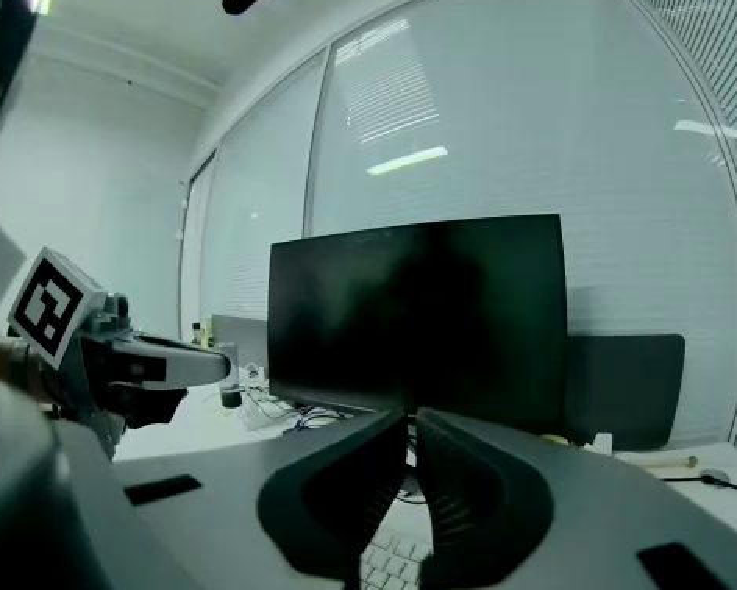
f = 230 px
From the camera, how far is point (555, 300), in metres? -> 0.302 metres from the camera.
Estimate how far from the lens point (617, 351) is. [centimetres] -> 28.7 centimetres from the camera.
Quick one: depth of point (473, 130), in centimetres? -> I'd estimate 51.4 centimetres.
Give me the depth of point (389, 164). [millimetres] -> The depth is 669 millimetres.
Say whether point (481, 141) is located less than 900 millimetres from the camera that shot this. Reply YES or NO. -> YES
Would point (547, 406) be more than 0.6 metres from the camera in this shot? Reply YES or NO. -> NO
